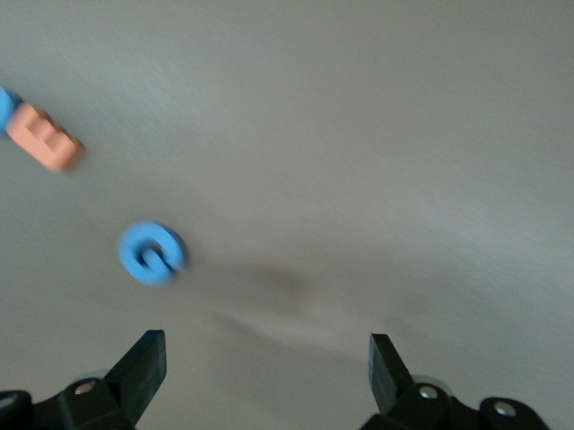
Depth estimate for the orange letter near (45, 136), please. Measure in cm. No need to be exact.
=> 18 centimetres, roughly.
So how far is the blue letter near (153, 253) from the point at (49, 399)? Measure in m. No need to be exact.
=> Roughly 0.09 metres.
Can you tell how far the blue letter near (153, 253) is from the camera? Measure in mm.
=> Estimated at 192 millimetres.
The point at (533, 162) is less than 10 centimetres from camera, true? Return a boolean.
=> false
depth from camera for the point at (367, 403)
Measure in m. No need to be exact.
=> The camera is 0.21 metres from the point at (367, 403).
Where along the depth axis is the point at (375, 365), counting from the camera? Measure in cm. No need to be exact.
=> Estimated at 14 centimetres.
